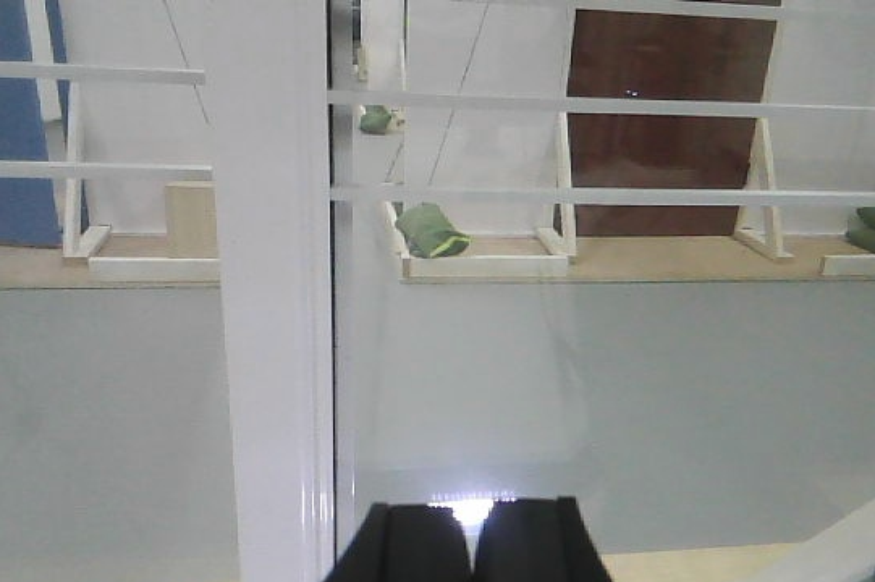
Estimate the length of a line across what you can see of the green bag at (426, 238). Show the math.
True size ≈ 3.5 cm
Endpoints: (412, 252), (447, 218)
Size in pixels = √((447 - 412)² + (252 - 218)²) = 49 px
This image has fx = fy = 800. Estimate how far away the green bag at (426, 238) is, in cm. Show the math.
Depth = focal length × true size / size in pixels = 800 × 3.5 / 49 = 57.1 cm
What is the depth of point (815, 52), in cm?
56.5
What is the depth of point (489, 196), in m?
0.562
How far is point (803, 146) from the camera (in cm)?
59.4
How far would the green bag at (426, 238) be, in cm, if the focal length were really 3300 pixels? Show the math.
Depth = focal length × true size / size in pixels = 3300 × 3.5 / 49 = 235.7 cm
